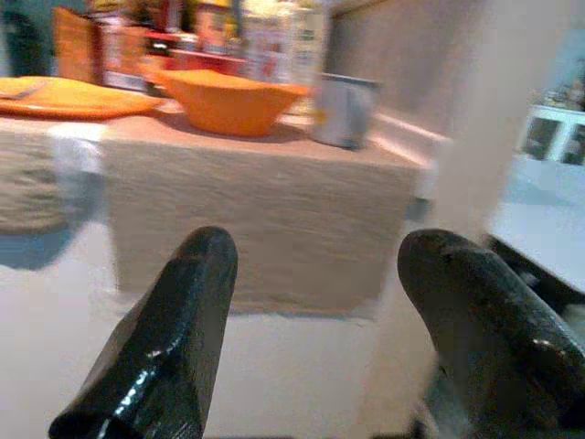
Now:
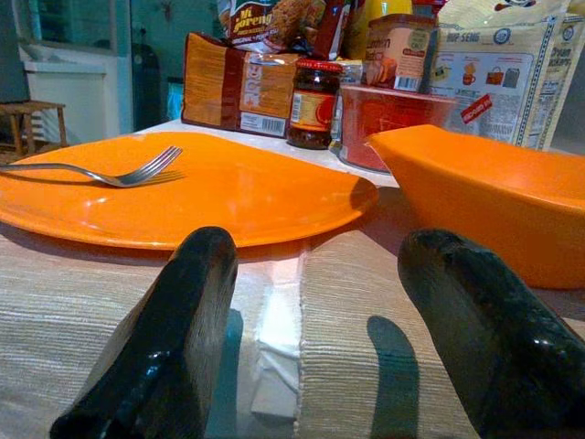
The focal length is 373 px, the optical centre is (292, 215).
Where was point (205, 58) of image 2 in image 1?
[71, 27]
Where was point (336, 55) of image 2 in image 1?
[176, 29]
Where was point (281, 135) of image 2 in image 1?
[140, 89]
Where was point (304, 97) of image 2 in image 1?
[153, 59]
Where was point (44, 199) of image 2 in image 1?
out of view
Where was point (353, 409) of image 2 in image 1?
[121, 165]
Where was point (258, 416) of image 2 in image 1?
[83, 173]
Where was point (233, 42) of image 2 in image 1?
[93, 16]
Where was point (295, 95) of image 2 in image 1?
[146, 58]
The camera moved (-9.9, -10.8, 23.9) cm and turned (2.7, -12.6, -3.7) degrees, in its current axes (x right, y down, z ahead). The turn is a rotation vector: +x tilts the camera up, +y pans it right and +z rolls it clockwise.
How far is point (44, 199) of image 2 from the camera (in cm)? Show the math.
Match in image 1: out of view, so can't triangulate
Estimated depth ≈ 19.4 cm
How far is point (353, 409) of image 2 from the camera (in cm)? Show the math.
Match in image 1: (121, 165)
Lens distortion: small
Without the rotation = (121, 165) rotated by (-2.7, 12.6, 3.7) degrees = (216, 178)
Disparity in y = 178 − 409 = -231 px
Pixels from centre = 178 − 215 = -37 px
Depth = (focal length × move down − pixels from centre × move ahead) / disparity = (373 × (-10.8) − (-37) × 23.9) / (-231) = (-4028.4 − (-884.3)) / (-231) = -3144.1 / (-231) = 13.6 cm
